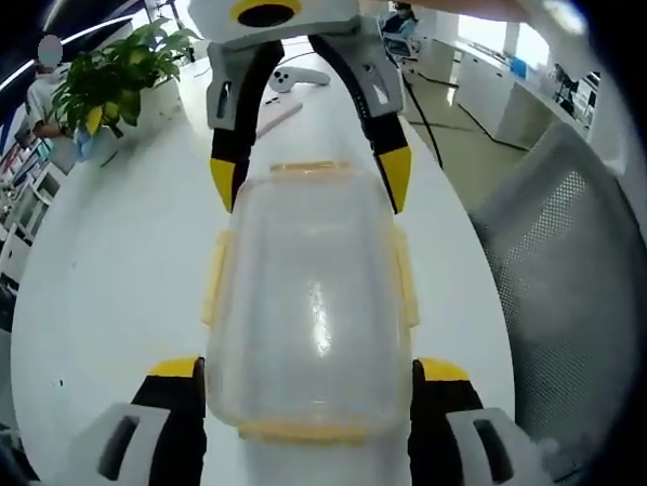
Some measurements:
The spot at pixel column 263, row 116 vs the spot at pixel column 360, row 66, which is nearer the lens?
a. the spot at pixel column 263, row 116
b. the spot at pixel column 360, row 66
b
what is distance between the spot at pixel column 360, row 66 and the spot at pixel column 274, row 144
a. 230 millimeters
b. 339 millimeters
a
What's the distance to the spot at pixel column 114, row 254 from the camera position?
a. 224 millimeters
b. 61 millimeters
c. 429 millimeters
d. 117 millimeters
a
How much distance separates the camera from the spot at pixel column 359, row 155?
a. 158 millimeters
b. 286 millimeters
b
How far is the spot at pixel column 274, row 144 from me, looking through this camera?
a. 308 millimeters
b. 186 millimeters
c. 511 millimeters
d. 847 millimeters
a
